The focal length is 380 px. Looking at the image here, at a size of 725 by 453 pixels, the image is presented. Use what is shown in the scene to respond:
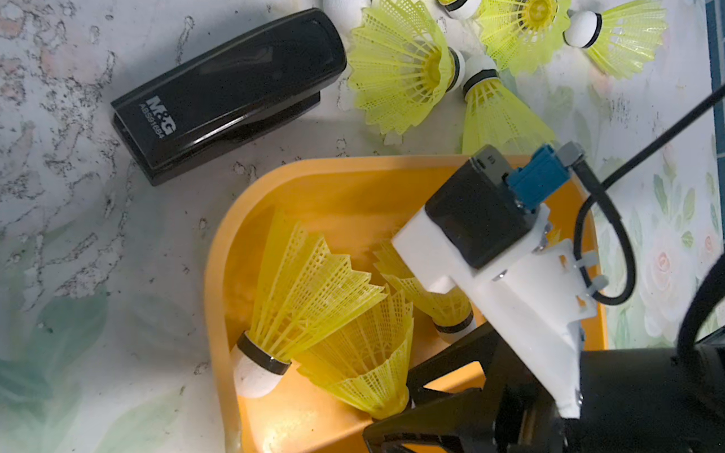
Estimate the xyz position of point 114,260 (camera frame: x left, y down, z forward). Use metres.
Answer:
(0.109, 0.015, 0.172)

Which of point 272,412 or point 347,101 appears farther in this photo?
point 347,101

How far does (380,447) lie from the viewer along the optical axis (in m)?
0.183

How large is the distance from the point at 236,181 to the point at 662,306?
49.4 cm

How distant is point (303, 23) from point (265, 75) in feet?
0.098

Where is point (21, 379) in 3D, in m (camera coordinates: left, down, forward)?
(0.136, 0.057, 0.151)

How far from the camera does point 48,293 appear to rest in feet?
0.522

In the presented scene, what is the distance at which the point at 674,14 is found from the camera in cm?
50.7

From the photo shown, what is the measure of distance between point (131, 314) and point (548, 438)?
17.9 cm

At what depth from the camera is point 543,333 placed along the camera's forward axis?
132 mm

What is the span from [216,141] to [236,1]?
82 mm

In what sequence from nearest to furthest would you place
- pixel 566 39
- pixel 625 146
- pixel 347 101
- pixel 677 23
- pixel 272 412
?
pixel 272 412 < pixel 347 101 < pixel 566 39 < pixel 625 146 < pixel 677 23

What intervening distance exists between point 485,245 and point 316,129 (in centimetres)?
13.3

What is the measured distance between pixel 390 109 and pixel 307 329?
0.450 feet

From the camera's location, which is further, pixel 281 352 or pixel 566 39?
pixel 566 39

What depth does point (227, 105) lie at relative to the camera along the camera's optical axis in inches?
6.60

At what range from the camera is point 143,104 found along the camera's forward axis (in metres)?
0.156

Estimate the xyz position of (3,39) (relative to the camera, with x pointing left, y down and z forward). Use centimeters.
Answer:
(14.1, -6.8, 16.6)

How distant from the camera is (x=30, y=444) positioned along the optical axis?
0.487 ft

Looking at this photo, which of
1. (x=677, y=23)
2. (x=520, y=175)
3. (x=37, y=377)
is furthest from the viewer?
(x=677, y=23)

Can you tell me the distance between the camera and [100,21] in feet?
0.601

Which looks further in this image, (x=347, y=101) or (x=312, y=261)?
(x=347, y=101)

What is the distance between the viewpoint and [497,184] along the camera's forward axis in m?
0.126
